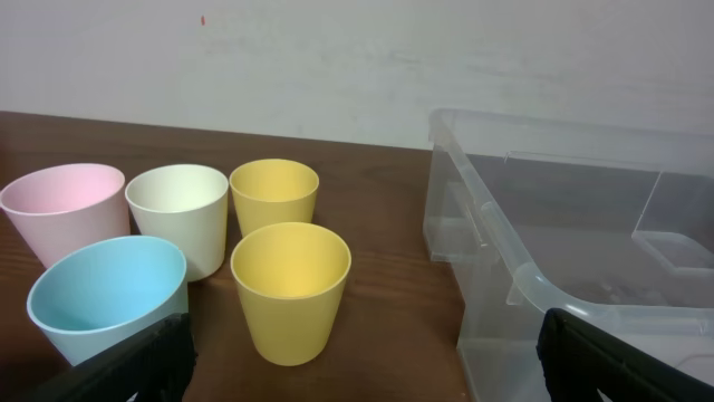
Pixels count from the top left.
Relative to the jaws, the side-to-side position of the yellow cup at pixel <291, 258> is 5.0 cm left.
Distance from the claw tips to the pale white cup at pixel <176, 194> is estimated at 28.5 cm.
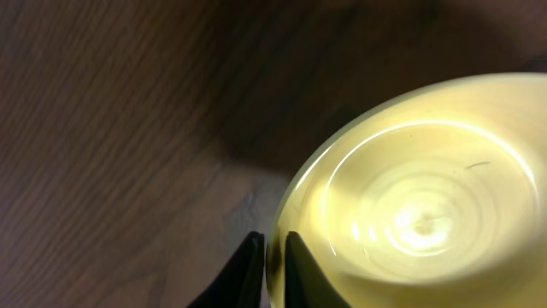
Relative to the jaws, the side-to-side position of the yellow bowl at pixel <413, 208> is 5.9 cm right.
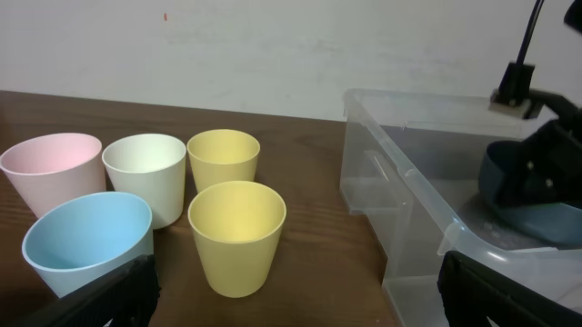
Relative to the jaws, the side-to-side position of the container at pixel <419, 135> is 17.5 cm right.
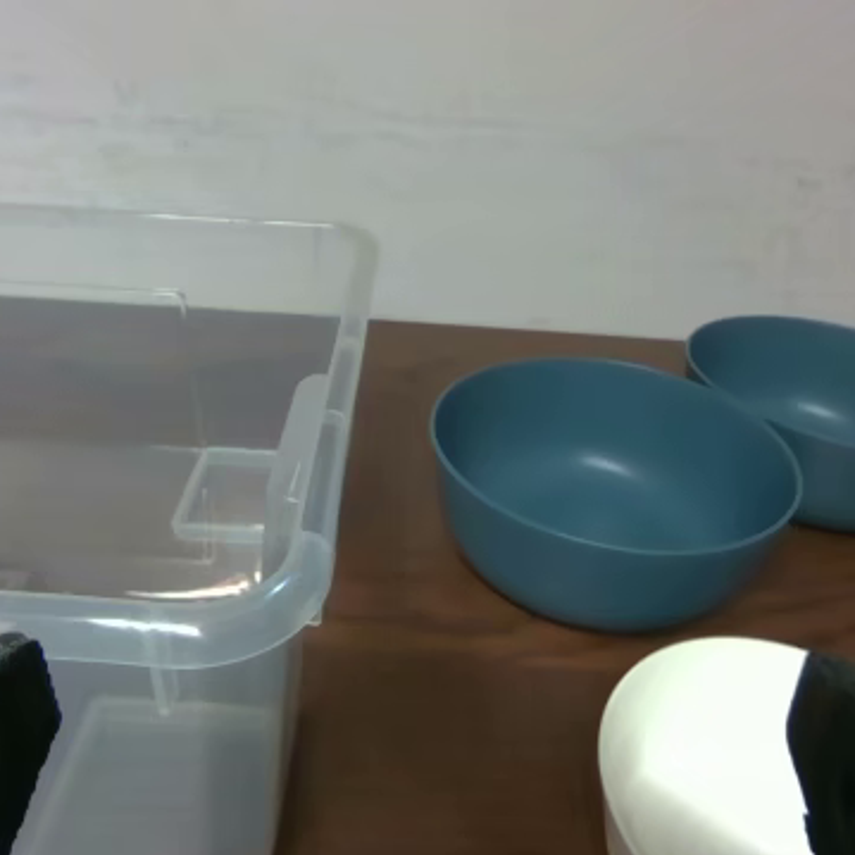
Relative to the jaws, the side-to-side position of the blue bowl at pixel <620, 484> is 11.4 cm right.
